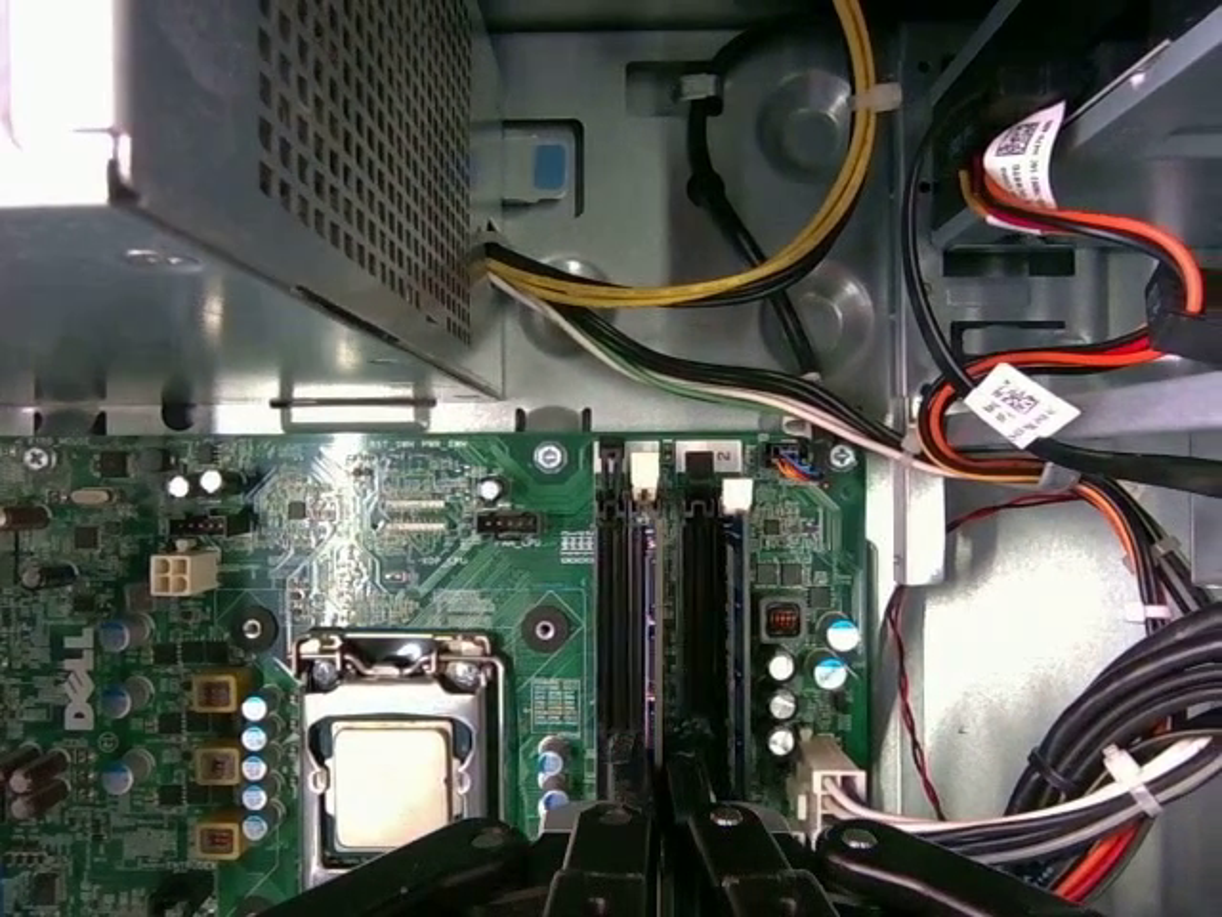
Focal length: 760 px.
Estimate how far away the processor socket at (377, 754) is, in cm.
18.8
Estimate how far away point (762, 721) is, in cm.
17.9
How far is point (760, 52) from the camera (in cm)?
19.8
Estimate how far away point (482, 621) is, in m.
0.19
